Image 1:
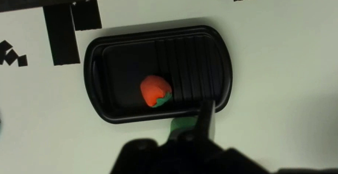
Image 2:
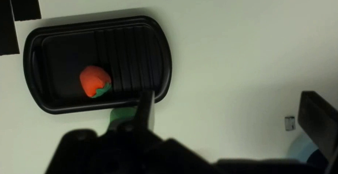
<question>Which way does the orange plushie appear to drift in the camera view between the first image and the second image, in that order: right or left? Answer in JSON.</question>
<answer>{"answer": "left"}</answer>
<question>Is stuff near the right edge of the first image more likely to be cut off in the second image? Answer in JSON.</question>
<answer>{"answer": "no"}</answer>
